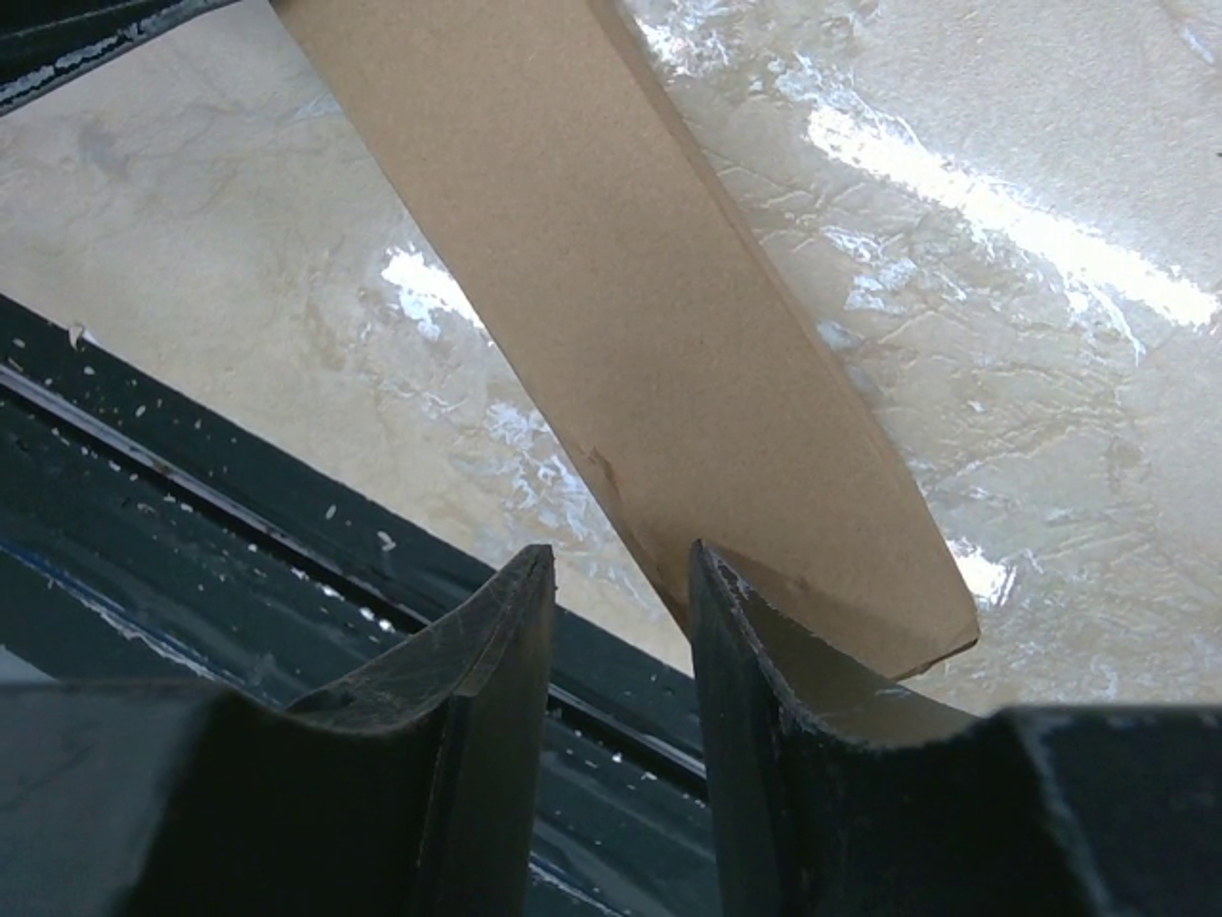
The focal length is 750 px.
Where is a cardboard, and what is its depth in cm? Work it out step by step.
Pixel: (520, 125)
Edges: (526, 387), (752, 239)
Apparent size = √((752 - 526)² + (387 - 239)²) = 270 px
Real size ≈ 5.1 cm
Depth = focal length · real size / apparent size = 750 · 5.1 / 270 = 14.2 cm
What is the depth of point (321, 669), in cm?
29.3
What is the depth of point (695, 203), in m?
0.133
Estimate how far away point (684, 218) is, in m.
0.134
